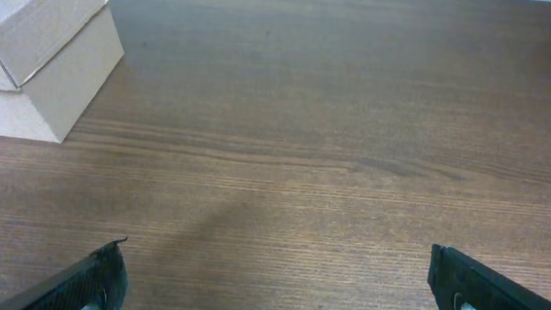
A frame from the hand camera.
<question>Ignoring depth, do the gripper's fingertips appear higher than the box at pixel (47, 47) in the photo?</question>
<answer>No</answer>
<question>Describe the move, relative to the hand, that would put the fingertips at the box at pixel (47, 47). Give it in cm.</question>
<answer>Left by 17.3 cm, up by 4.2 cm, forward by 16.6 cm</answer>
